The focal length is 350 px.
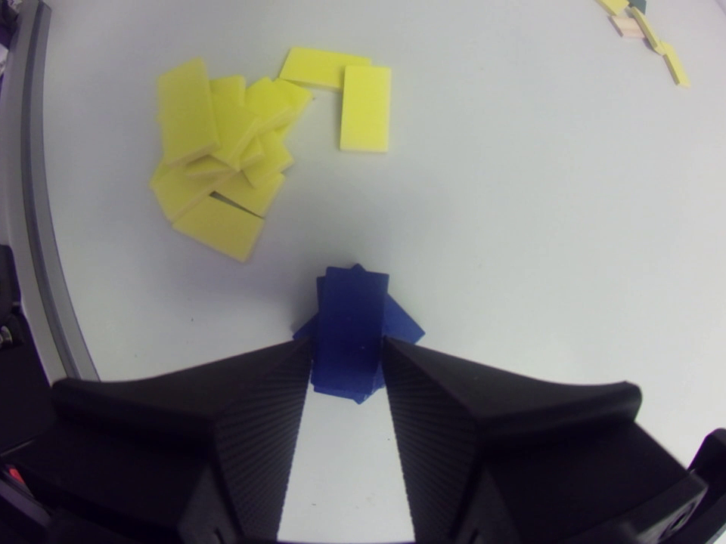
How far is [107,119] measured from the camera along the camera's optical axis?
150 millimetres

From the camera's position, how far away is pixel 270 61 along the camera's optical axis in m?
0.151

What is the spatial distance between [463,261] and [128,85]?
0.703 ft

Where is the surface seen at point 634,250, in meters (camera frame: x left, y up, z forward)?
(-0.154, 0.010, 0.151)

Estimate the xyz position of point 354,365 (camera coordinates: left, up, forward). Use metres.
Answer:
(0.003, -0.034, 0.125)

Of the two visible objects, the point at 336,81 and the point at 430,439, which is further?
the point at 336,81

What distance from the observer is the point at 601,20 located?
6.09 inches

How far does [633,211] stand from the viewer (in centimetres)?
15.2

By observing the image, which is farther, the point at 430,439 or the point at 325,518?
the point at 325,518

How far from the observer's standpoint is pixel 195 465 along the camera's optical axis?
45 millimetres

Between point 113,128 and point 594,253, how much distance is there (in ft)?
0.901

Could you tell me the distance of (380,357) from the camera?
12.5cm

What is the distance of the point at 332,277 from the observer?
0.407 feet

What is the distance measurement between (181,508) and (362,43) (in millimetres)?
194

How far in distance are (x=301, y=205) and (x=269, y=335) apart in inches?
2.32

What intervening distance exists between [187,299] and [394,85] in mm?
143

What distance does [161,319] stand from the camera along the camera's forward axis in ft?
0.484

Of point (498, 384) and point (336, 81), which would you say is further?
point (336, 81)

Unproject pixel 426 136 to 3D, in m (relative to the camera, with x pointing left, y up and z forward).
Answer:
(-0.030, 0.063, 0.151)

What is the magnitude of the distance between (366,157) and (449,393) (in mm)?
114

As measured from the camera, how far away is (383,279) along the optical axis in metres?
0.124
